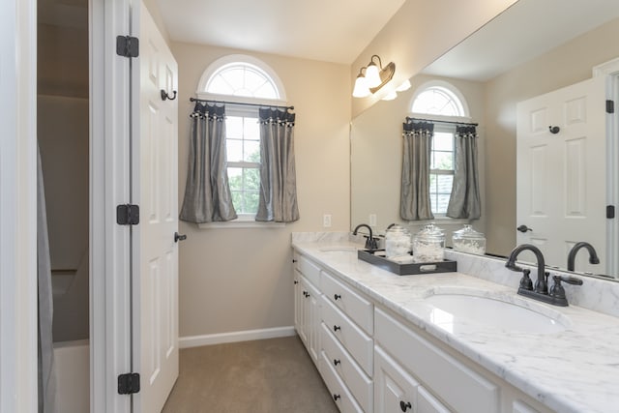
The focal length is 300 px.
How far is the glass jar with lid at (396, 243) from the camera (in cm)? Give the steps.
Edges: (395, 223), (395, 258)
Physical size ≈ 20.8 cm
Apparent size = 258 - 223 = 35 px
Distance from the camera = focal length * physical size / apparent size = 300 * 20.8 / 35 = 178.3 cm
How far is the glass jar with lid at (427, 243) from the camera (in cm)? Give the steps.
Edges: (429, 224), (429, 262)
Physical size ≈ 20.9 cm
Apparent size = 262 - 224 = 38 px
Distance from the camera = focal length * physical size / apparent size = 300 * 20.9 / 38 = 165.0 cm
